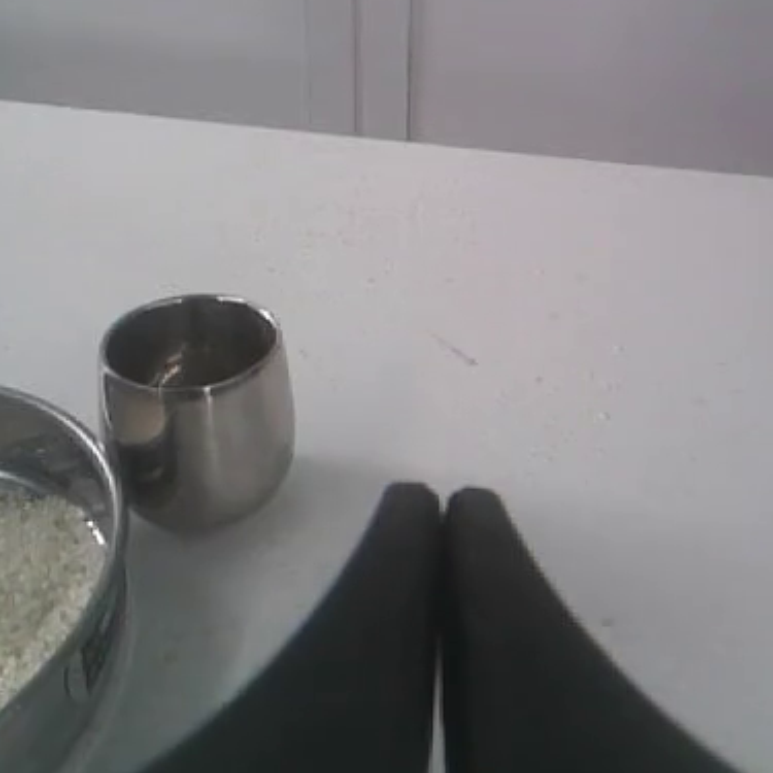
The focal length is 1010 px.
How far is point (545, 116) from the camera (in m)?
1.121
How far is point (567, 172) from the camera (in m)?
0.750
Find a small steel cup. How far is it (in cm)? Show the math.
Pixel: (198, 409)
Endpoints: (193, 295), (202, 530)
Size in the image = √((202 - 193)² + (530 - 295)²) = 235 px
Actual size ≈ 9.7 cm
Depth = focal length × actual size / size in the image = 1010 × 9.7 / 235 = 41.7 cm
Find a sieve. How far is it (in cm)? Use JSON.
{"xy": [83, 629], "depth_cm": 31.1}
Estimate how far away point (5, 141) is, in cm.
77.1
